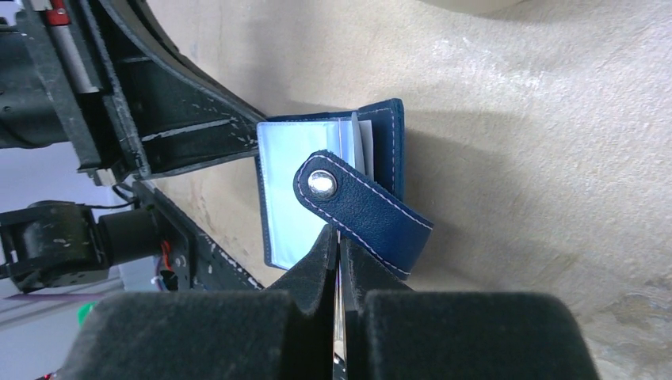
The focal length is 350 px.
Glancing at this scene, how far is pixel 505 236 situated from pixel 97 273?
41.1cm

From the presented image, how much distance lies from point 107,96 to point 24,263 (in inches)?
10.32

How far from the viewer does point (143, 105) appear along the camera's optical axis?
0.609 ft

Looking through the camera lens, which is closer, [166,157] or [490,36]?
[490,36]

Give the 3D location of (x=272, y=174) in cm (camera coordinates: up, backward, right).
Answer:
(1.1, -17.4, -3.6)

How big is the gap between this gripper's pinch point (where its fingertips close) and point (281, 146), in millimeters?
52

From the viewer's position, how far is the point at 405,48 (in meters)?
0.16

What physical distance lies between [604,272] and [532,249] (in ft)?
0.08

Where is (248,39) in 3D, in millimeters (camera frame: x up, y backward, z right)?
(112, -245, -67)

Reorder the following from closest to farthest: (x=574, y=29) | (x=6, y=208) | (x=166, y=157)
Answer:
1. (x=574, y=29)
2. (x=166, y=157)
3. (x=6, y=208)

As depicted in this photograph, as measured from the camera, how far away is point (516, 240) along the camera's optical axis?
0.14 m

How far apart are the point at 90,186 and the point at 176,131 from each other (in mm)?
586

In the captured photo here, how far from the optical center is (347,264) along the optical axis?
0.10 metres

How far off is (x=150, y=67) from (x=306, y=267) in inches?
5.96

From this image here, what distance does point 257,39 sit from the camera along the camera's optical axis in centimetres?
23.6

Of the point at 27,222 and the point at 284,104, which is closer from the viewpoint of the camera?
the point at 284,104

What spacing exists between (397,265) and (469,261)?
0.168ft

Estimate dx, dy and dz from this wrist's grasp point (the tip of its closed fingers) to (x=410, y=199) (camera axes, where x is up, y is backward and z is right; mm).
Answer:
(14, -21, 35)

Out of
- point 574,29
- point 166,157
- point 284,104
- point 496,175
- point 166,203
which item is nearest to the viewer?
point 574,29

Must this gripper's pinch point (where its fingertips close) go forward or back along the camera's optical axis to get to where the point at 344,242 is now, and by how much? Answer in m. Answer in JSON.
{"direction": "back", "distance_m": 0.031}

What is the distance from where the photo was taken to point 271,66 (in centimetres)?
23.1

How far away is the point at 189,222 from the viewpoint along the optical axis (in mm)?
387

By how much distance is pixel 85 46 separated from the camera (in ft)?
0.50

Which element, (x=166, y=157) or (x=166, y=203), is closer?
(x=166, y=157)

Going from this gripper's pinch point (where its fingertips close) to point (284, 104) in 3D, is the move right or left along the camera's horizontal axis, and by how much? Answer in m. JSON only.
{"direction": "left", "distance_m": 0.037}

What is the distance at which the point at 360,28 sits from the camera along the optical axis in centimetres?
17.4

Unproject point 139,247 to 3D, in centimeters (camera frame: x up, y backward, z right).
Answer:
(-6.2, -40.8, -24.3)
